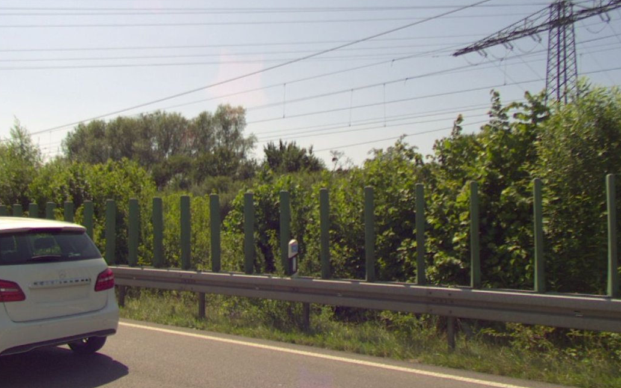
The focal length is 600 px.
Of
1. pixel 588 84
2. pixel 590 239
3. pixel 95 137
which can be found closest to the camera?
pixel 590 239

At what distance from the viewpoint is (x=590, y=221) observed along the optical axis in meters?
8.88

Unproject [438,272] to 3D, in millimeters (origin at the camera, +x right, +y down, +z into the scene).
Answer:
(1852, 1139, 9390)

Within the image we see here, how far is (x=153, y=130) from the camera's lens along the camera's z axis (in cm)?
7212

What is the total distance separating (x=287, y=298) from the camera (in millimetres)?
8204

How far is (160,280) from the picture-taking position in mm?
4931

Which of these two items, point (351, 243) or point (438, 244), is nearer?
point (438, 244)

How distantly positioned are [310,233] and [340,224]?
0.65 meters

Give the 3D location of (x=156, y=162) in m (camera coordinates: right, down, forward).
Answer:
(-17.14, -3.49, 65.04)

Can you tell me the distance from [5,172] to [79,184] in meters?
3.57

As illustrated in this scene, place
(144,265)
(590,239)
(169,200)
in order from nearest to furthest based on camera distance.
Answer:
(144,265) < (590,239) < (169,200)

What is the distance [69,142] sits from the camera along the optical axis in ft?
241

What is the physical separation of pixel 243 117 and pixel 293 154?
2143cm

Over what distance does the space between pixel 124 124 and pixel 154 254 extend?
66378 millimetres

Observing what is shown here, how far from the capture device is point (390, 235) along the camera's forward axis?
11.5m

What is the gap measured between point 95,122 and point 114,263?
76.4 metres

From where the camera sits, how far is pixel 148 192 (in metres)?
15.0

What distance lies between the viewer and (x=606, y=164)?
9351mm

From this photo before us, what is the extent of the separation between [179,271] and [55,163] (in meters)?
17.9

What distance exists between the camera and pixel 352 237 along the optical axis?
11012 mm

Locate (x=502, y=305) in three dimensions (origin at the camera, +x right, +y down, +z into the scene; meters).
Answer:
(2.01, 1.17, 6.85)

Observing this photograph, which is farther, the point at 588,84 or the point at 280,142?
the point at 280,142

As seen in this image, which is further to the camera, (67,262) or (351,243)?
(351,243)
